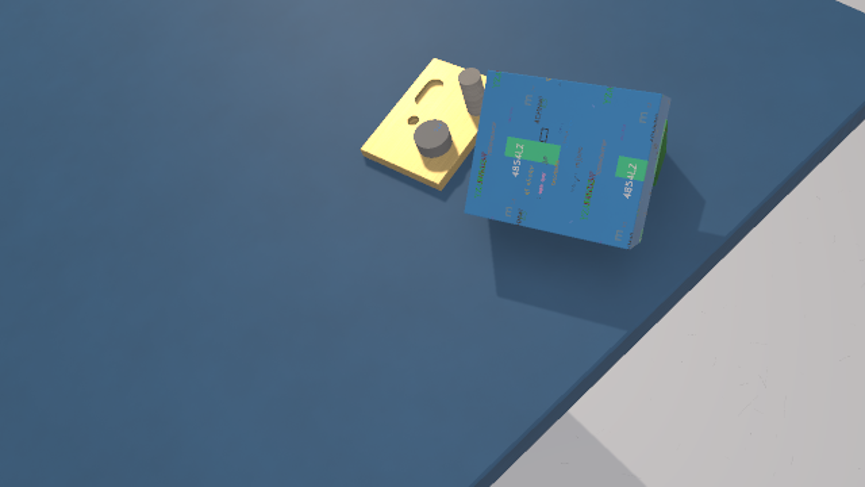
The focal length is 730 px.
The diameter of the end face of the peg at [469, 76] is 1.8 cm.
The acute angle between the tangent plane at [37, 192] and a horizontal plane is 0°.
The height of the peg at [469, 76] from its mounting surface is 3.7 cm.
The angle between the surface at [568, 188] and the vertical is 52°.
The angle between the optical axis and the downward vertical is 34°.
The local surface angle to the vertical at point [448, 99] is 89°.
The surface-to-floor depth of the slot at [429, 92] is 0.4 cm.
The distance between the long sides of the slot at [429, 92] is 1.7 cm.
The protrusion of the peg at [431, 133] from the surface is 1.2 cm.
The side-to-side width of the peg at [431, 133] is 2.9 cm.
